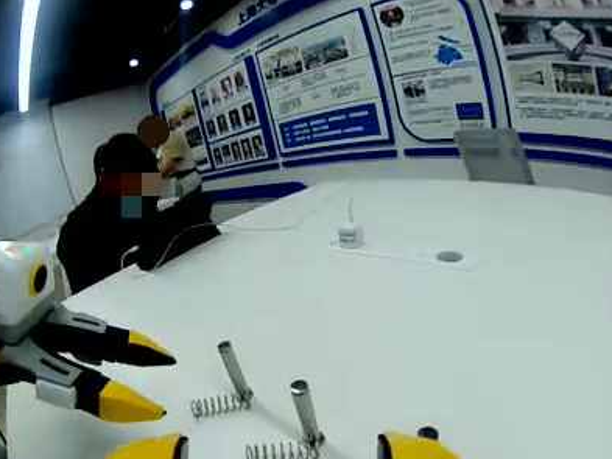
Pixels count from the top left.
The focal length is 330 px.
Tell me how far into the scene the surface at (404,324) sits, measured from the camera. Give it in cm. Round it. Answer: 32cm.
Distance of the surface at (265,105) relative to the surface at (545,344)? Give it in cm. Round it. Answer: 310cm.
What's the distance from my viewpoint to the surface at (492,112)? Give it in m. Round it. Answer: 1.73m.
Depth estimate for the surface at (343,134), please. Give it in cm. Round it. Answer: 258cm.
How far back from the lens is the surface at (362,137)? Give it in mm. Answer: 2484mm.
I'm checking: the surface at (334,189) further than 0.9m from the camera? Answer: Yes.
